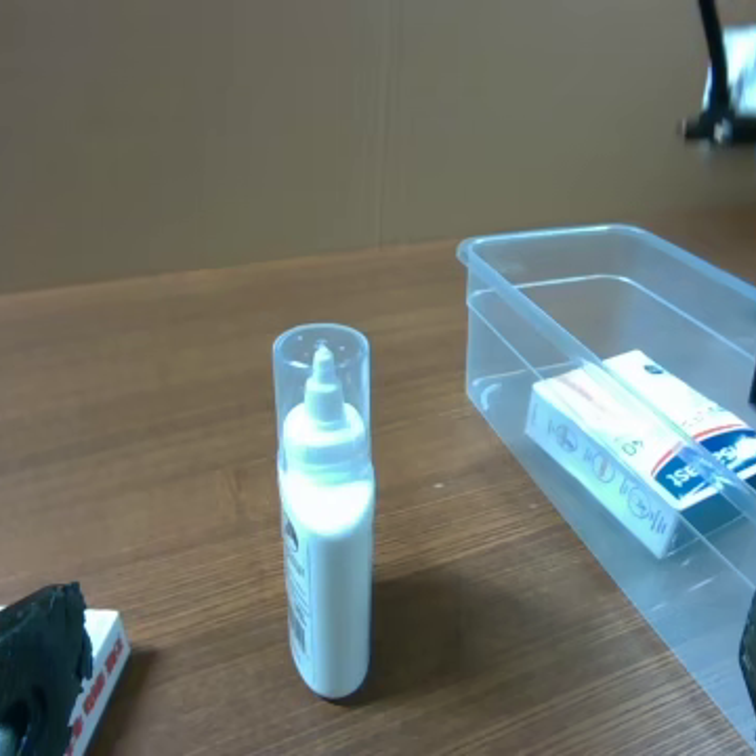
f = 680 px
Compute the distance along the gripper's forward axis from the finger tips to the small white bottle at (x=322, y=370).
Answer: 11.1 centimetres.
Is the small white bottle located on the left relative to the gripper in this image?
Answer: Yes.
